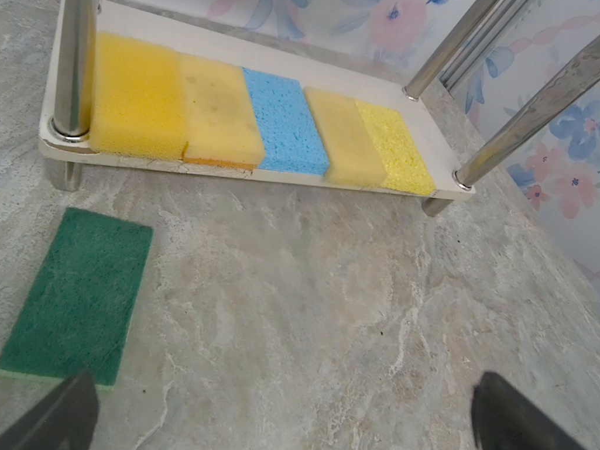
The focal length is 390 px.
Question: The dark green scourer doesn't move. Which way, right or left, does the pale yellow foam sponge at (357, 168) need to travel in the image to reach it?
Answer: left

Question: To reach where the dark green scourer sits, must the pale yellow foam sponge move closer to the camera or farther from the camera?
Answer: closer

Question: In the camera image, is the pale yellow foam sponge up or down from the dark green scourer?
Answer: up

